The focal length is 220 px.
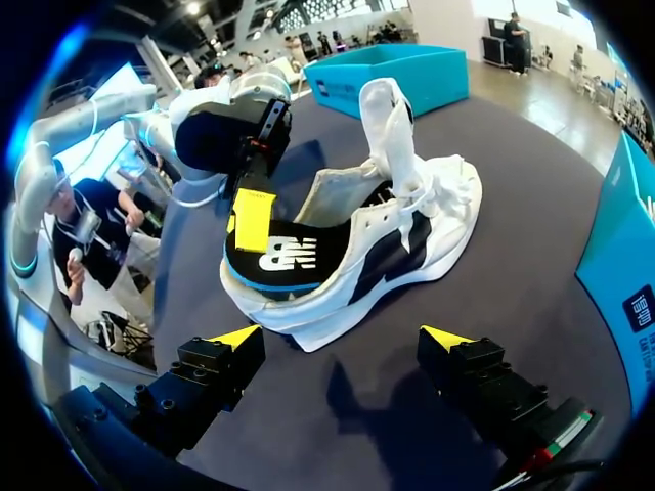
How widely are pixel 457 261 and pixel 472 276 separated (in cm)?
2.4

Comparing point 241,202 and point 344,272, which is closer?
point 241,202

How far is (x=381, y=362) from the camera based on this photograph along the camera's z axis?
18.5cm

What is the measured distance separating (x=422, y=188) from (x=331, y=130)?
1.236 ft

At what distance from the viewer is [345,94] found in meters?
0.40

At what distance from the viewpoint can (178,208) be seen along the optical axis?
53.4 centimetres

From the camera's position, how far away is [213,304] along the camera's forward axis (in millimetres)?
285

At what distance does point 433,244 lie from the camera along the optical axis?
18.2 cm

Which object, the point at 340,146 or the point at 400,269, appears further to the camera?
the point at 340,146

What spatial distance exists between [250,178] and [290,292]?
8.5 cm

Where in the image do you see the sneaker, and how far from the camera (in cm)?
(431, 225), 17.9 cm

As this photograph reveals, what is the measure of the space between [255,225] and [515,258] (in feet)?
0.86

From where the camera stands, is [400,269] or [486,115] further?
[486,115]

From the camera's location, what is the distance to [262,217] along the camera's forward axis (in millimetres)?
133

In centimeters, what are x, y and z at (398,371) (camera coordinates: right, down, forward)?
(5.3, 11.3, 17.5)

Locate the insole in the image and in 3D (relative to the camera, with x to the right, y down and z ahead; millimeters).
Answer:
(282,257), at (-40, 4, 142)

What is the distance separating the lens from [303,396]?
18.6 cm

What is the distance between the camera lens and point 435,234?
0.18 meters

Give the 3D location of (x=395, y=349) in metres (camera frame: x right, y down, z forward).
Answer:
(0.051, 0.094, 0.188)
